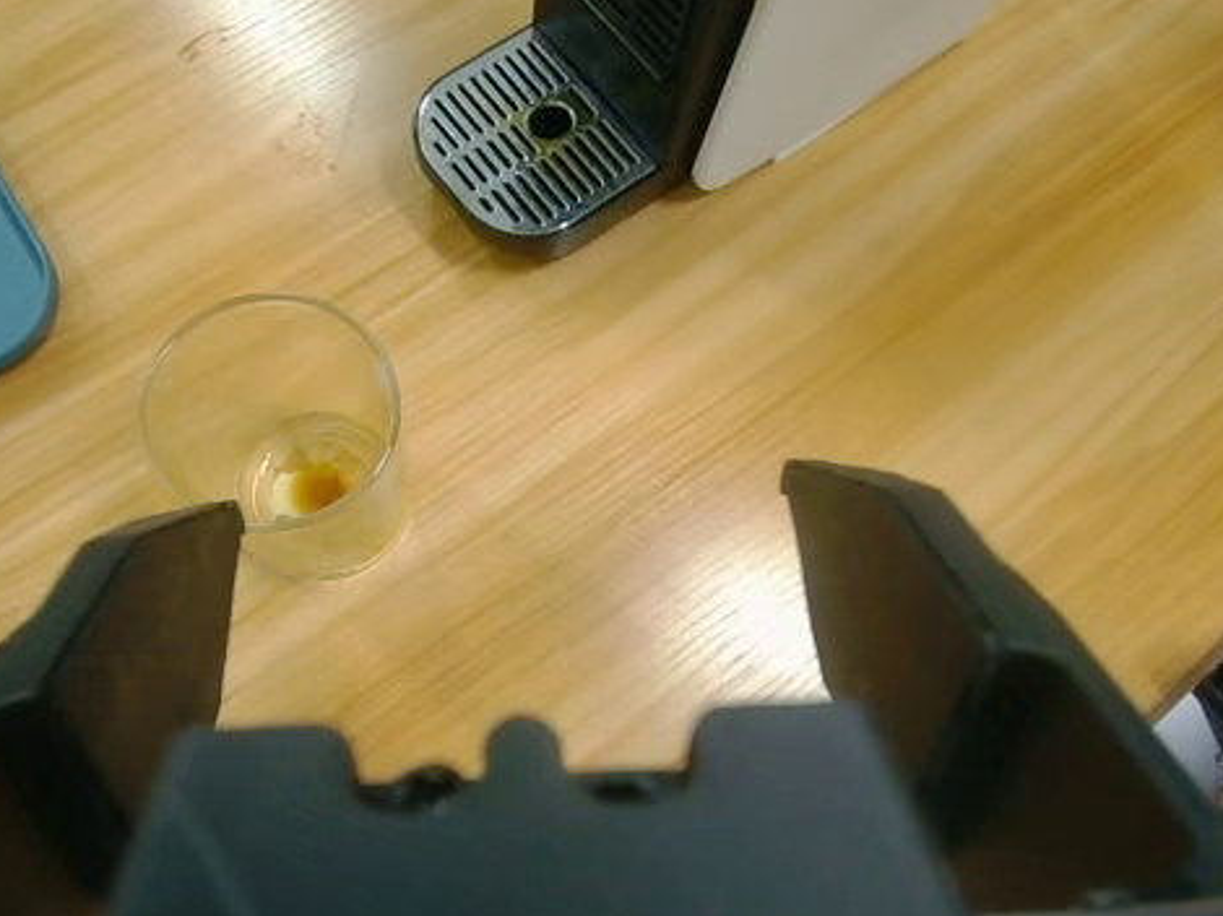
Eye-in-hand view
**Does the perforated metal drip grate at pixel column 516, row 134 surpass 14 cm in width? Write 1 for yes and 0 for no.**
0

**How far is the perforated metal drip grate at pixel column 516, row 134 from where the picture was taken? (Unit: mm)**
The depth is 308 mm.

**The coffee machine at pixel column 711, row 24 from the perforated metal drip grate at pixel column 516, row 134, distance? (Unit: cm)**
8.8 cm or so.

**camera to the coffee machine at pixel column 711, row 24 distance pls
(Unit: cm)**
24.4 cm.

